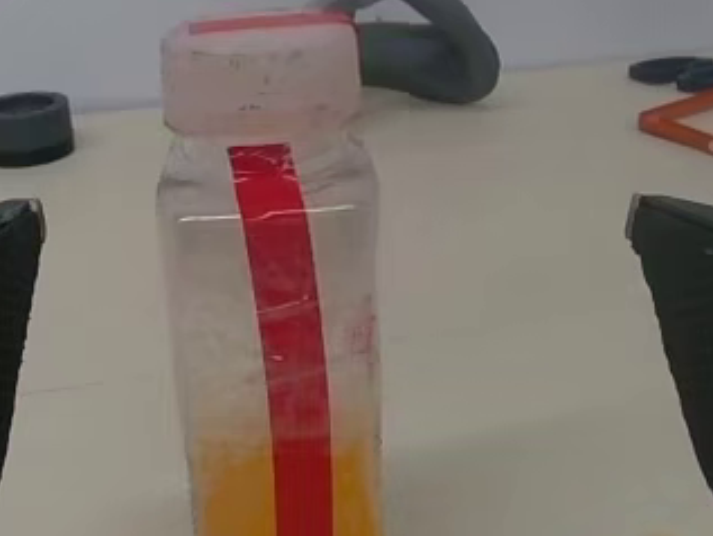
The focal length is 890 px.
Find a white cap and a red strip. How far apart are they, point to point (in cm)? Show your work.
White cap: pixel (273, 73), depth: about 15.3 cm
Red strip: pixel (268, 185), depth: about 15.7 cm
Gap across the image: about 2.0 cm
Depth gap = 15.7 - 15.3 = 0.4 cm
Distance = sqrt(gap across the image^2 + depth gap^2) = sqrt(2.0^2 + 0.4^2) = 2.0 cm
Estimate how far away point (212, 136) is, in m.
0.159
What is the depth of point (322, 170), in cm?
16.0
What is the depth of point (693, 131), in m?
0.539
